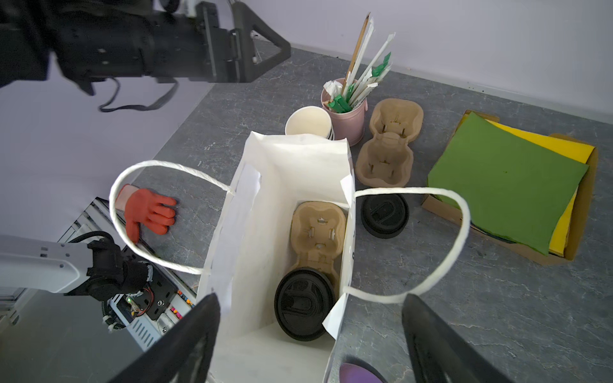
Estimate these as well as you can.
(1) Look at the spare carrier seen at (388, 142). Is the white paper bag seen at (282, 159) closer to the camera than that, or farther?
Solution: closer
(2) Relative position in the image: is the white paper bag seen at (282, 159) right or left of the spare carrier seen at (388, 142)?
Solution: left
(3) camera frame: the location of the white paper bag seen at (282, 159) relative to the cardboard carrier seen at (318, 225), as left/right, up/down, forward/back distances? Answer in cm. Positive means right and down and forward.
Solution: [-5.4, -11.3, -16.7]
(4) To reach where the takeout coffee sits, must the spare carrier seen at (388, 142) move closer to the camera or farther from the camera?
Solution: closer
